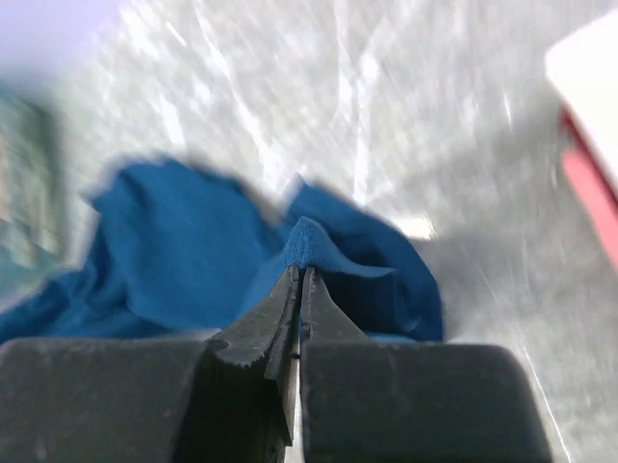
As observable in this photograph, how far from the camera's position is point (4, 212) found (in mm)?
630

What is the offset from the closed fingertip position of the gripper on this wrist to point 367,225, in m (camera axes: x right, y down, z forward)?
(0.051, -0.022, 0.197)

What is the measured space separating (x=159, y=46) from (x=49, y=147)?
0.950ft

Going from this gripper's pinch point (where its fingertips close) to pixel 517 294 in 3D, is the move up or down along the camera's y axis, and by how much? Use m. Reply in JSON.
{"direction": "down", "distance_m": 0.031}

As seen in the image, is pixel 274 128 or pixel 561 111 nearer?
pixel 561 111

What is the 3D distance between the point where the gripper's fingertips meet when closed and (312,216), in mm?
226

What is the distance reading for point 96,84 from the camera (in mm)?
598

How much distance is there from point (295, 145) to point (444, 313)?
0.722 ft

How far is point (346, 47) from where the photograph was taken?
0.373 metres

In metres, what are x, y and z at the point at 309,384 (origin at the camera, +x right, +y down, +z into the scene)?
(-0.001, 0.013, 0.032)

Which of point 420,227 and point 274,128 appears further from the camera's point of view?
point 274,128

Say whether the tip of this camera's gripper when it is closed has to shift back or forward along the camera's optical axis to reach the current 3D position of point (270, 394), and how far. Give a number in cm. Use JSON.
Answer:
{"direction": "back", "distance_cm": 9.2}

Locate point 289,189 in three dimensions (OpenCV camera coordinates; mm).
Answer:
(-29, -42, 399)

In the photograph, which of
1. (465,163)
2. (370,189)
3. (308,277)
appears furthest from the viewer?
(370,189)

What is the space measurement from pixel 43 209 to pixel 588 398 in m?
0.753

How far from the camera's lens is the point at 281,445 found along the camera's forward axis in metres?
0.074

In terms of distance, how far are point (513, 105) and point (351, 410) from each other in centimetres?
32.5

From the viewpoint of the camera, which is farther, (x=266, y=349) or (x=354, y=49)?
(x=354, y=49)

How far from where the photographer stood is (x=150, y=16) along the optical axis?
53.5 cm

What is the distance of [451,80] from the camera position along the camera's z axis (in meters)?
0.320

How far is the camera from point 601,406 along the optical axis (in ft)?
0.848

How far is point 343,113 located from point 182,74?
25.3 centimetres

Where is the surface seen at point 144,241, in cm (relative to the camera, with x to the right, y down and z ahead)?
(-21.8, 1.5, 47.7)

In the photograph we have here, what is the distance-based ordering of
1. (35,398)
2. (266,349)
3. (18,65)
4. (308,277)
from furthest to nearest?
(18,65) → (308,277) → (266,349) → (35,398)

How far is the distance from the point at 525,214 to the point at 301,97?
242 mm

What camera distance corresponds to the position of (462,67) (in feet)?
1.038

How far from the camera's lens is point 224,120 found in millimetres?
451
